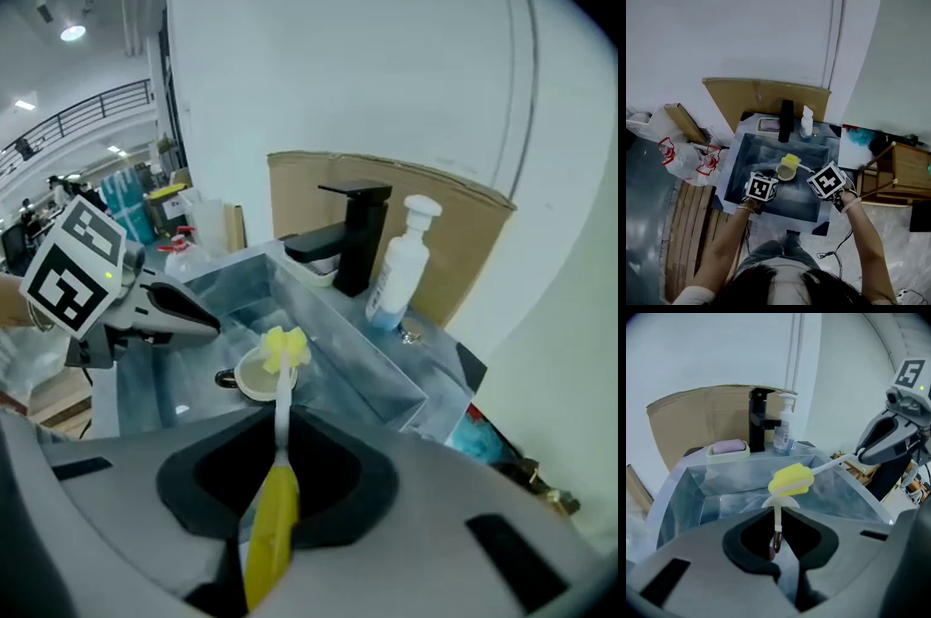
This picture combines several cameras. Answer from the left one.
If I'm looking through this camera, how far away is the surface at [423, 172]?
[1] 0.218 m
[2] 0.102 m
[1] 0.218 m
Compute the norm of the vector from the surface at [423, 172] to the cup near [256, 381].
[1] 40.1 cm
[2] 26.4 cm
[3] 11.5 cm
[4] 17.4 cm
[1] 40.1 cm
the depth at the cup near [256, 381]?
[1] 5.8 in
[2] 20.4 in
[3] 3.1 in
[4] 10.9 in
[4] 10.9 in
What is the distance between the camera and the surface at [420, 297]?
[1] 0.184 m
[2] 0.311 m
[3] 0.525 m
[2] 0.311 m
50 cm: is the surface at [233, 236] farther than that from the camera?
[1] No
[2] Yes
[2] Yes
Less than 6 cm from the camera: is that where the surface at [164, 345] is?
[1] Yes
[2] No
[2] No
